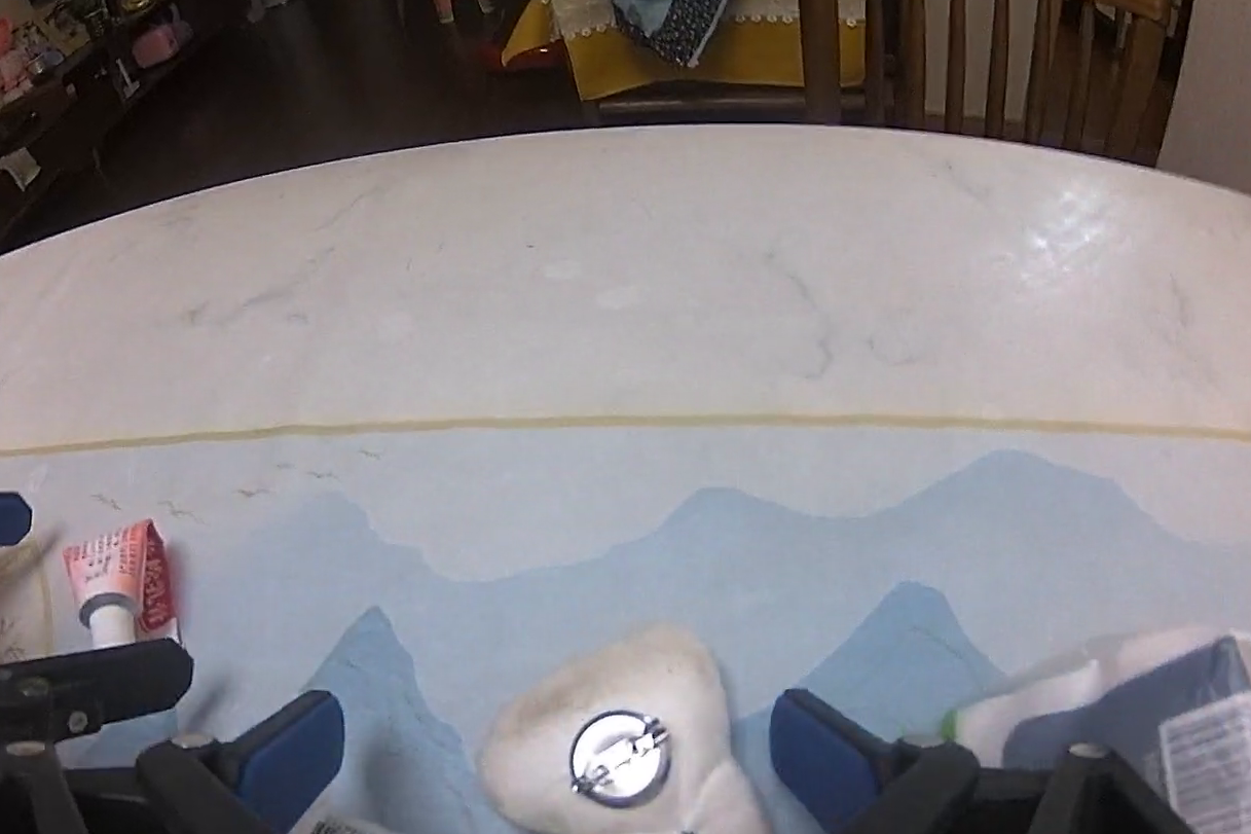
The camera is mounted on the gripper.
The dark wrapped packet doesn't move, so does the sachet have to travel farther from the camera or closer to the camera to get to it?
=> Closer
Is it left or right that the sachet needs to move in order to be horizontally centred in the image?
=> Right
Quick check: is the round metal pin too wide for fingers that open to 30 mm?
=> Nope
Direction check: does moving the round metal pin to the dark wrapped packet mean going left or right in the image?
=> Right
Moving the round metal pin so it sits at the dark wrapped packet: farther from the camera, or closer to the camera?
=> Closer
In this photo, would you say the round metal pin is down or up from the sachet?
=> Down
